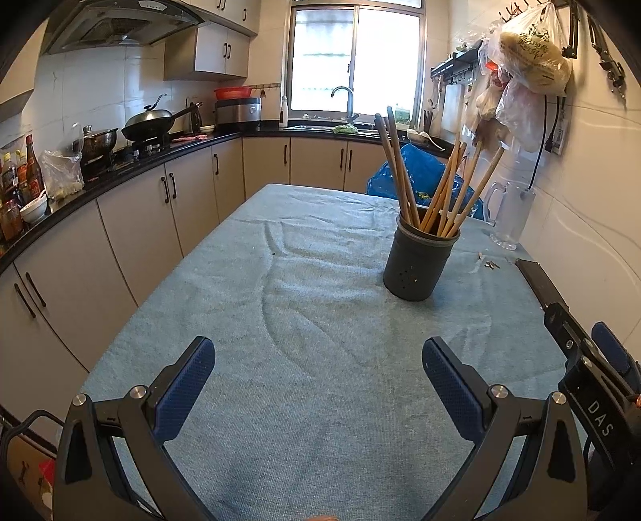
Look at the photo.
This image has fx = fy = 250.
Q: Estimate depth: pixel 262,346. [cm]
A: 23.7 centimeters
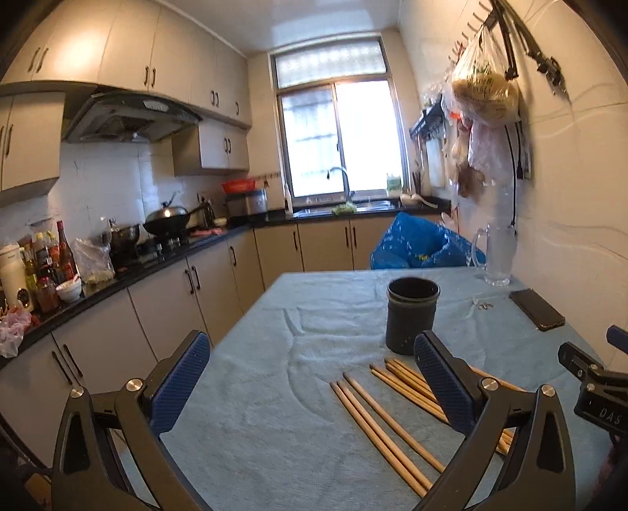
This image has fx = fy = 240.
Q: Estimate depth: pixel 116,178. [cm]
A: 106.9 centimeters
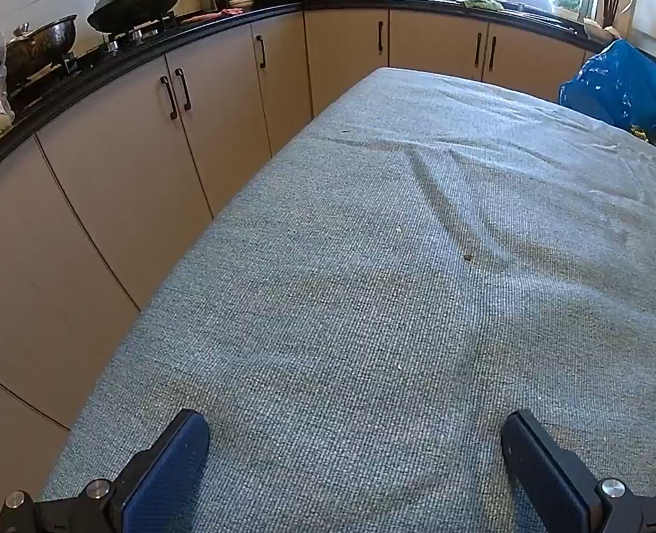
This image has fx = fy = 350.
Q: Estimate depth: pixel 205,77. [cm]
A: 86.5 centimeters
